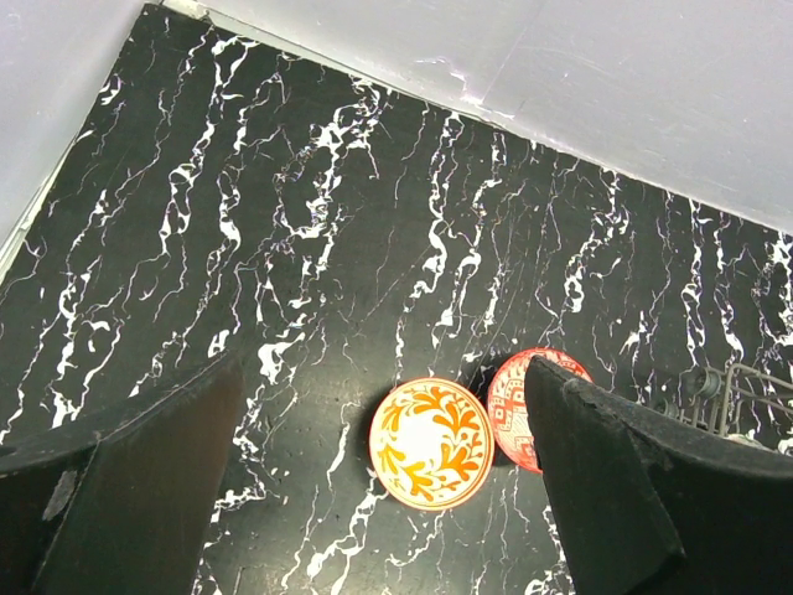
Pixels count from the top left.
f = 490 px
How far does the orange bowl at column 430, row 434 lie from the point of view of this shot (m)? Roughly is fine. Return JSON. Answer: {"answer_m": 0.47}
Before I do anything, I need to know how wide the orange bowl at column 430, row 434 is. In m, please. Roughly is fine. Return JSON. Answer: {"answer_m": 0.11}
